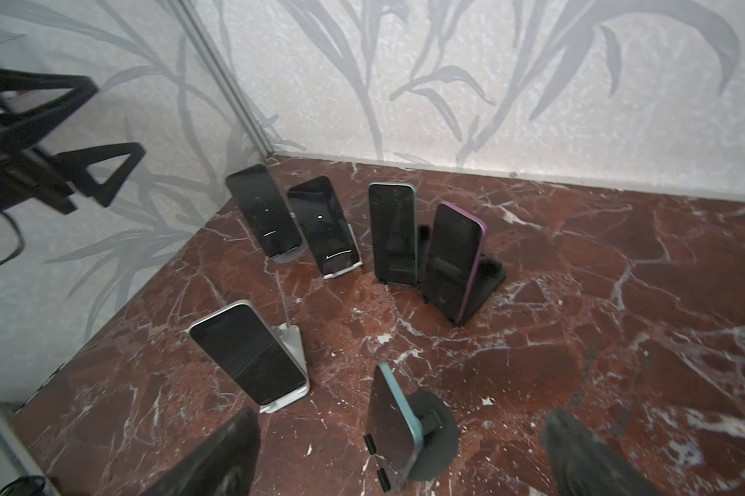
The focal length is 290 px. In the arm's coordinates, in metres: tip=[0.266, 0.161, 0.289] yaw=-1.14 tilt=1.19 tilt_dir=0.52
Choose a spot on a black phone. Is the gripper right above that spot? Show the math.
Black phone: pixel (313, 199)
Where the gripper would land: (454, 491)
Error right in the image ~ -0.164 m
Error up in the image ~ 0.335 m
Image right, in the arm's axes = (cos(yaw), sin(yaw)) = (cos(-1.14), sin(-1.14)) = (0.418, -0.909)
Image up, in the arm's axes = (-sin(yaw), cos(yaw)) = (0.909, 0.418)
Move = error right * image right + error up * image up = -0.164 * (0.418, -0.909) + 0.335 * (0.909, 0.418) = (0.236, 0.289) m
New position = tip + move = (0.266, 0.161) + (0.236, 0.289) = (0.502, 0.450) m
Distance to move = sqrt(0.236**2 + 0.289**2) = 0.373 m
Lined up (within 0.02 m)? 0.373 >= 0.02, so no
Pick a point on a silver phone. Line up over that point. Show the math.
Silver phone: pixel (242, 344)
Where the gripper would land: (454, 491)
Error right in the image ~ -0.220 m
Error up in the image ~ 0.125 m
Image right, in the arm's axes = (cos(yaw), sin(yaw)) = (cos(-1.14), sin(-1.14)) = (0.418, -0.909)
Image up, in the arm's axes = (-sin(yaw), cos(yaw)) = (0.909, 0.418)
Move = error right * image right + error up * image up = -0.220 * (0.418, -0.909) + 0.125 * (0.909, 0.418) = (0.022, 0.252) m
New position = tip + move = (0.266, 0.161) + (0.022, 0.252) = (0.288, 0.413) m
Distance to move = sqrt(0.022**2 + 0.252**2) = 0.253 m
Lined up already (within 0.02 m)? 0.253 >= 0.02, so no
